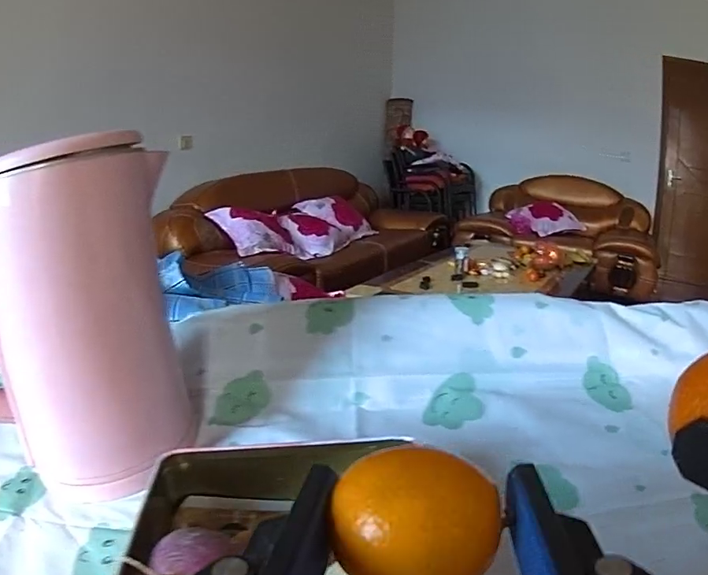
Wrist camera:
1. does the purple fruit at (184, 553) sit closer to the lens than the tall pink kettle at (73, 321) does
Yes.
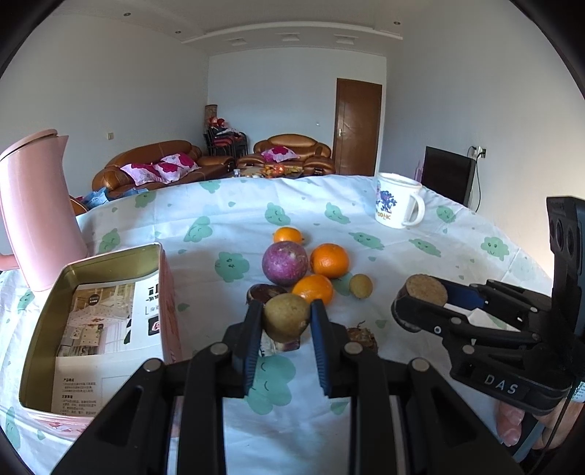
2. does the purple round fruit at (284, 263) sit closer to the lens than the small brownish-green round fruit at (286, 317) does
No.
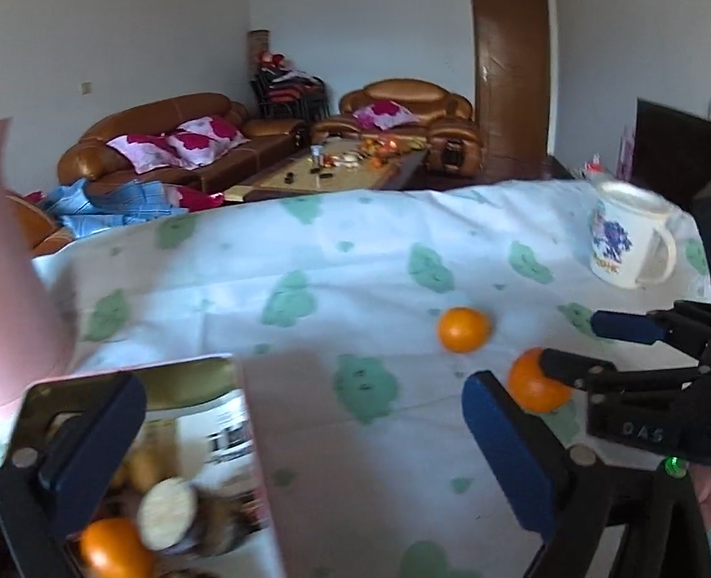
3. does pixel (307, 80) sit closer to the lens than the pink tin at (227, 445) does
No.
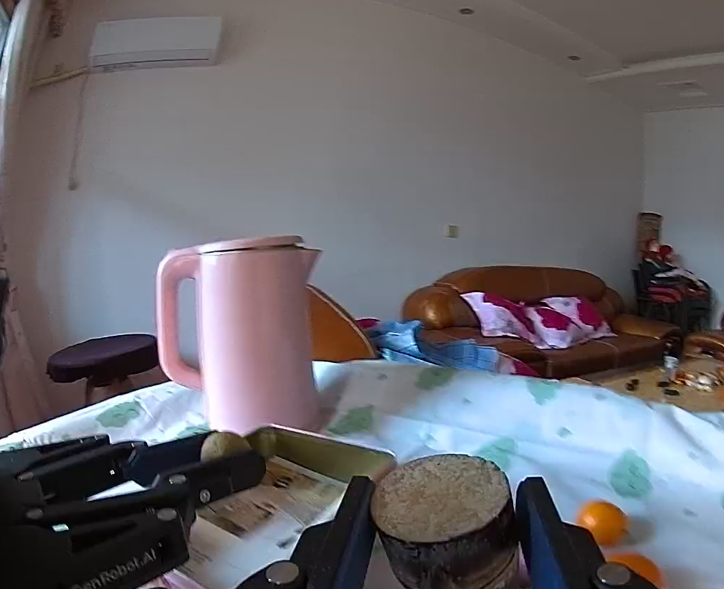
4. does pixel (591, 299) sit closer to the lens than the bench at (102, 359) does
No.
